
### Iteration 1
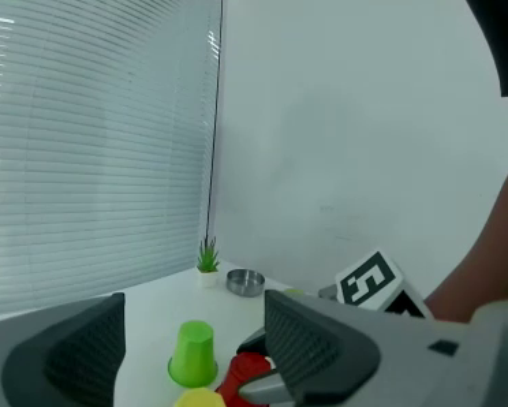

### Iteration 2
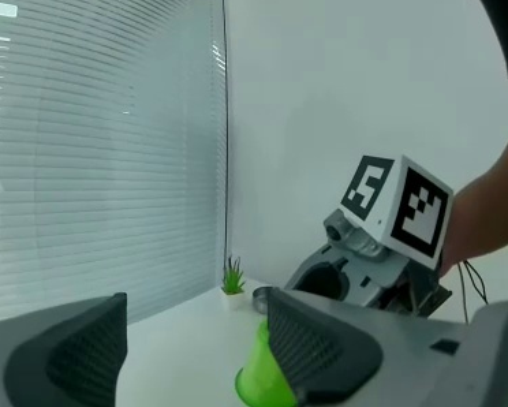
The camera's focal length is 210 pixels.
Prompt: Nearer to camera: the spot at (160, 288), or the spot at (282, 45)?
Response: spot at (160, 288)

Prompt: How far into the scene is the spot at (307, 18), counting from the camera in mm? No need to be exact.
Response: 556

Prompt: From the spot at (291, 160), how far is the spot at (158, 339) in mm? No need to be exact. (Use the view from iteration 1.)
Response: 543

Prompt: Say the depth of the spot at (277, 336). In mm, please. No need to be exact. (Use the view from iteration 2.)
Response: 90

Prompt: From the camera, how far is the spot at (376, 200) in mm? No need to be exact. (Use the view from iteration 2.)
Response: 155

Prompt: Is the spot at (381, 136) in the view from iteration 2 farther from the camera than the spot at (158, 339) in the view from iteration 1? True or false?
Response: true

